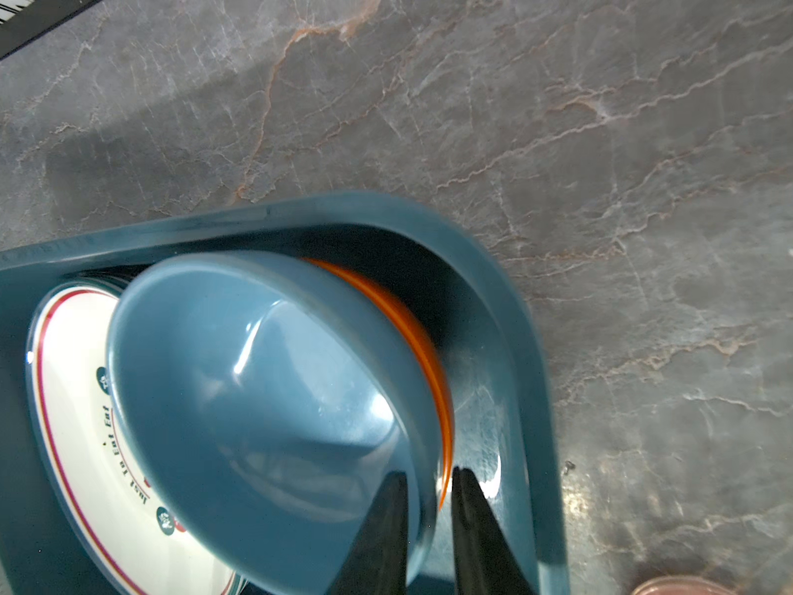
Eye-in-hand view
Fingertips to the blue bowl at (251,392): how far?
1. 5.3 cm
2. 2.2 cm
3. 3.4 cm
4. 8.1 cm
4. 8.1 cm
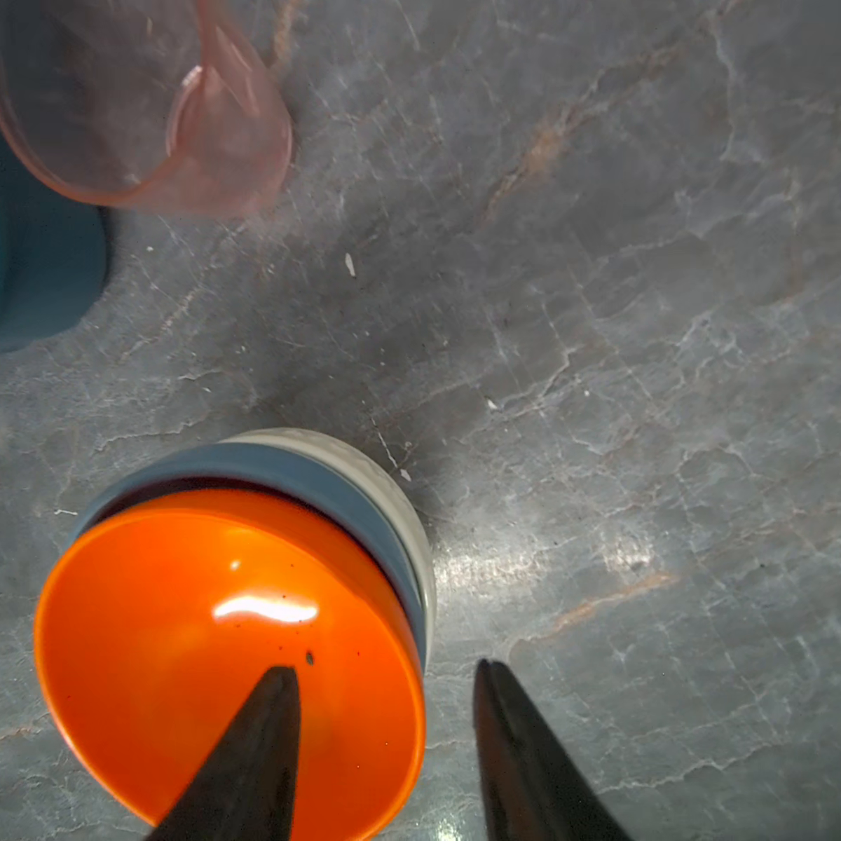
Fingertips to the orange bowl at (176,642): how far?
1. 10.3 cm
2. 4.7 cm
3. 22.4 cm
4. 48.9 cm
1. 10.3 cm
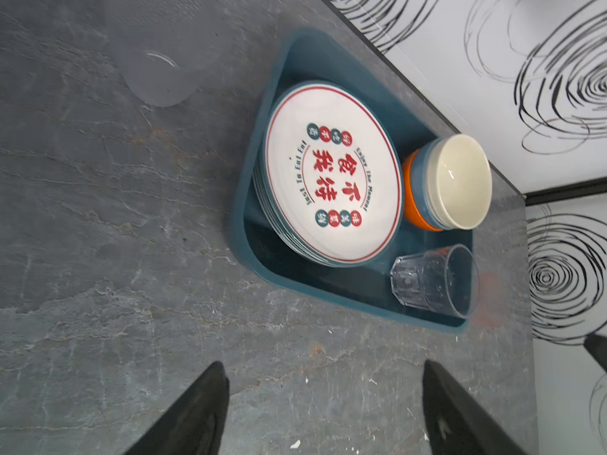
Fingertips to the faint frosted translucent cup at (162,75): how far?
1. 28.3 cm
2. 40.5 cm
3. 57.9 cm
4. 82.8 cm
1. 28.3 cm
